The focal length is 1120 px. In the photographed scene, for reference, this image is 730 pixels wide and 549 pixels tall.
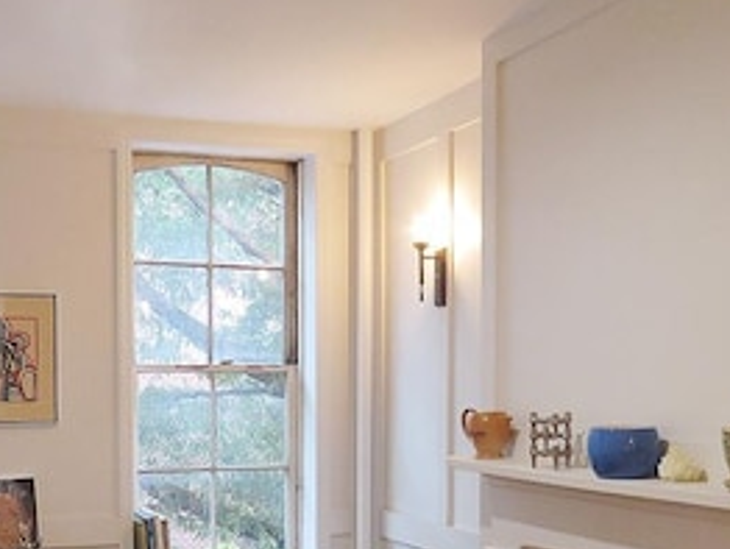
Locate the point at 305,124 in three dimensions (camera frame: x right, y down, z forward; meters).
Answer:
(-0.26, -0.62, 4.85)

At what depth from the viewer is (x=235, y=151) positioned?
487cm

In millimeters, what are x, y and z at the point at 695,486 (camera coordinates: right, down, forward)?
(754, 490, 2605)

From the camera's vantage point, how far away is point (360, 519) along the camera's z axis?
4776mm

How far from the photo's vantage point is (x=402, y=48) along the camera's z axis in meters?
3.79

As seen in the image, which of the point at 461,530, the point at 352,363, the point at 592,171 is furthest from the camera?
the point at 352,363

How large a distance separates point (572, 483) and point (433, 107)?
1.93 metres

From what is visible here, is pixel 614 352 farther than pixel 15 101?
No

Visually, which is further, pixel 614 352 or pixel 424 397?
pixel 424 397

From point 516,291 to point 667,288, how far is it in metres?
0.69

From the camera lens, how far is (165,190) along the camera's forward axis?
4.83 metres

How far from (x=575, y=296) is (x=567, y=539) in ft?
2.24

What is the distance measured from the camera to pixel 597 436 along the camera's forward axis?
111 inches

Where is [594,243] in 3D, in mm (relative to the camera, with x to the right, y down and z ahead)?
(623, -75, 3174)

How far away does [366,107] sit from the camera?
4.55 meters

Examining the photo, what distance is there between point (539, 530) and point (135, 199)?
2342 millimetres

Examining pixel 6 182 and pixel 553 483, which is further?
pixel 6 182

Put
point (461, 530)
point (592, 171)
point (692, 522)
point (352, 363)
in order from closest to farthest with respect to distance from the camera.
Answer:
point (692, 522), point (592, 171), point (461, 530), point (352, 363)

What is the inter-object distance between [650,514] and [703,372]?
38cm

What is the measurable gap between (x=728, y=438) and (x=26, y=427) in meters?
2.91

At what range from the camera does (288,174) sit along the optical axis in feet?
16.6

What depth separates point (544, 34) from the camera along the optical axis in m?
3.41

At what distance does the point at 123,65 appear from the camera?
3918mm
